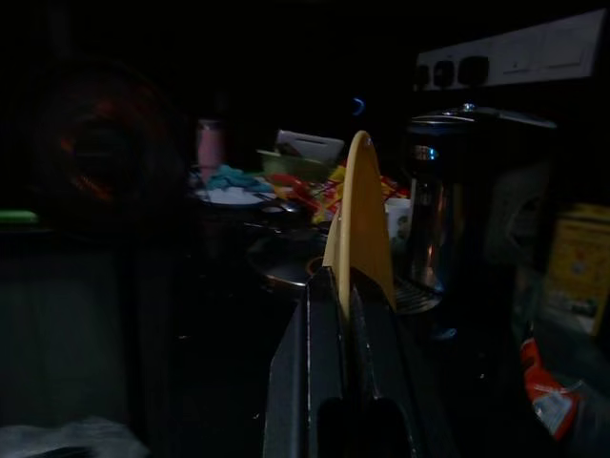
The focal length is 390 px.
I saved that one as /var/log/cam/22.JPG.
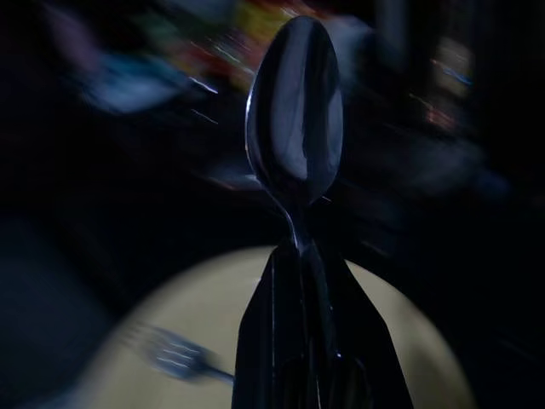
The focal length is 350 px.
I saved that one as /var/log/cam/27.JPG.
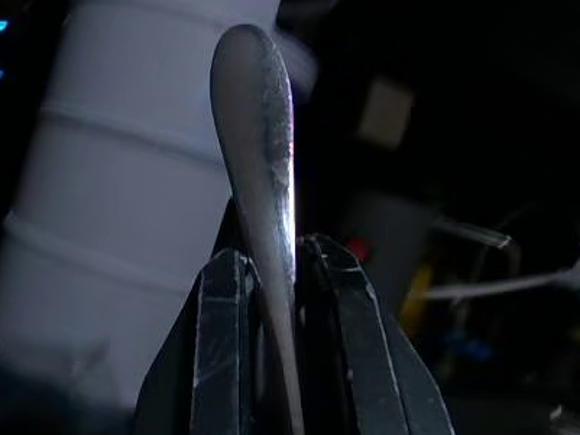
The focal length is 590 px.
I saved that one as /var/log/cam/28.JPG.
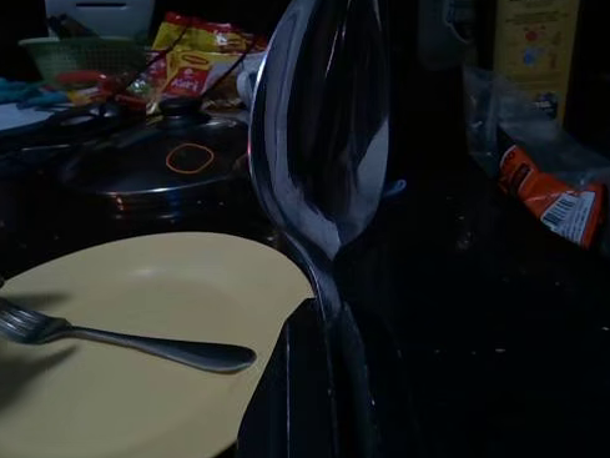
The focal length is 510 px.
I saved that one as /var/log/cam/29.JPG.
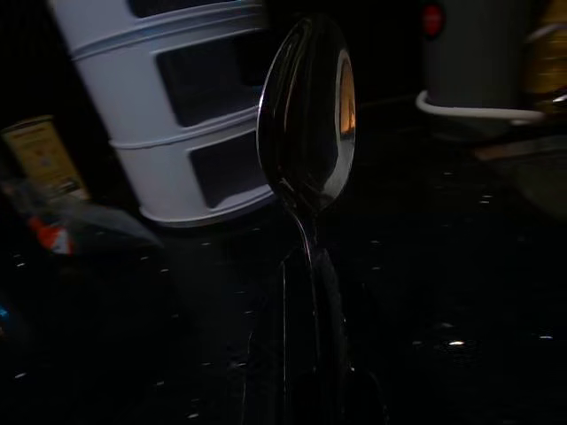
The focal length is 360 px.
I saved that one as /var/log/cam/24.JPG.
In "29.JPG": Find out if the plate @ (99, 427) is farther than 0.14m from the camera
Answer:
yes
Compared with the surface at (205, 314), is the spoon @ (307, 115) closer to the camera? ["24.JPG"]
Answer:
yes
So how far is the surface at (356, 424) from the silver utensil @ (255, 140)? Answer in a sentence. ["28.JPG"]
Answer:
The surface at (356, 424) and the silver utensil @ (255, 140) sit about 0.058m from each other.
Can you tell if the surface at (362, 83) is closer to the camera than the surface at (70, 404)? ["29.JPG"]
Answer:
yes
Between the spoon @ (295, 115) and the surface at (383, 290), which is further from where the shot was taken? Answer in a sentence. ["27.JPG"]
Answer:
When the surface at (383, 290) and the spoon @ (295, 115) are compared by camera distance, the farther is the surface at (383, 290).
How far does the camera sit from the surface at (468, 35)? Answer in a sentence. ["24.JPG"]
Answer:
The camera is separated from the surface at (468, 35) by 0.420m.
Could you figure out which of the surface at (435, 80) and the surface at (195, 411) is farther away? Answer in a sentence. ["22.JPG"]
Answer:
Of the pair the surface at (435, 80) and the surface at (195, 411), the one farther out is the surface at (435, 80).
